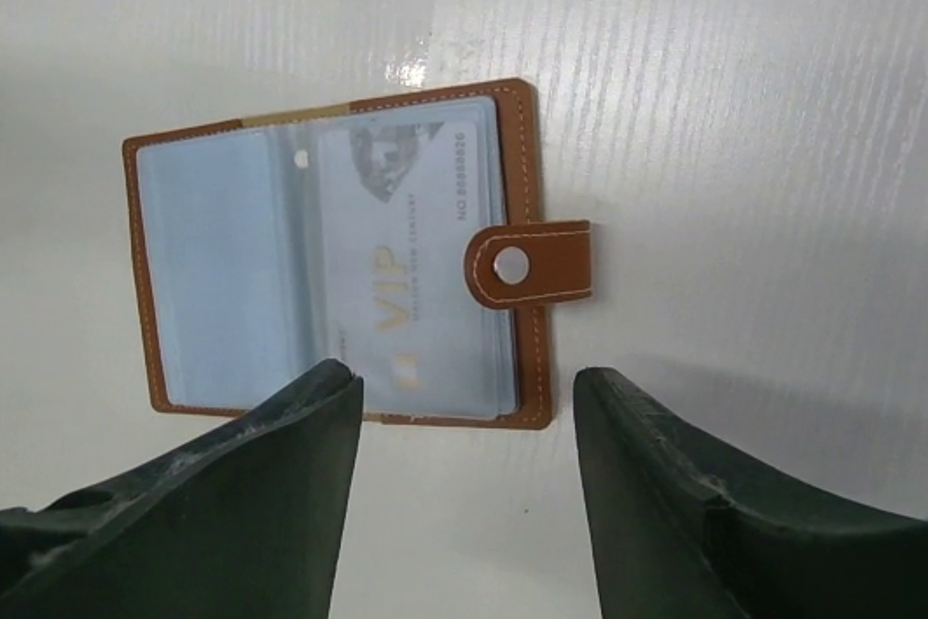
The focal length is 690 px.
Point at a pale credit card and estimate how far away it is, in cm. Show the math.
Location: (404, 177)
Edge pixels: (397, 111), (425, 413)
Size in pixels = sqrt((425 - 397)^2 + (413 - 111)^2) = 303 px
Real size ≈ 9.6 cm
Depth = focal length * real size / size in pixels = 690 * 9.6 / 303 = 21.9 cm
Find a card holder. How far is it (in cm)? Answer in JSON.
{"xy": [547, 252], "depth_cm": 18.3}
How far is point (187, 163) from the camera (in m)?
0.245
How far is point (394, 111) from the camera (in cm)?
21.4
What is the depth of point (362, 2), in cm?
21.5
